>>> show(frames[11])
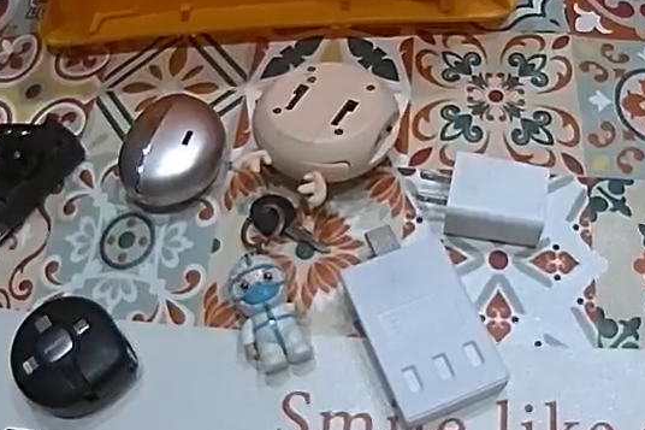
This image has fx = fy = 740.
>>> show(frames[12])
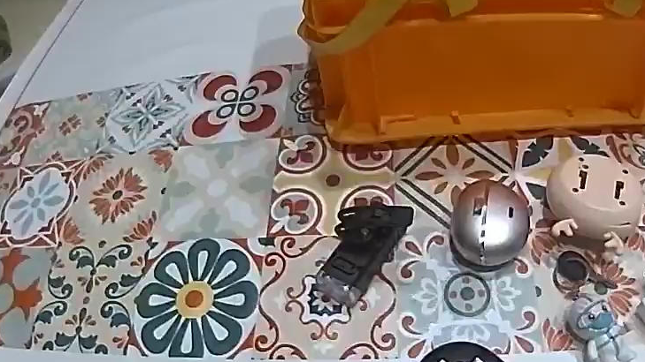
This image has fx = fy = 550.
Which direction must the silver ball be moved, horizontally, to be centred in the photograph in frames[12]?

left

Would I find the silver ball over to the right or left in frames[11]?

left

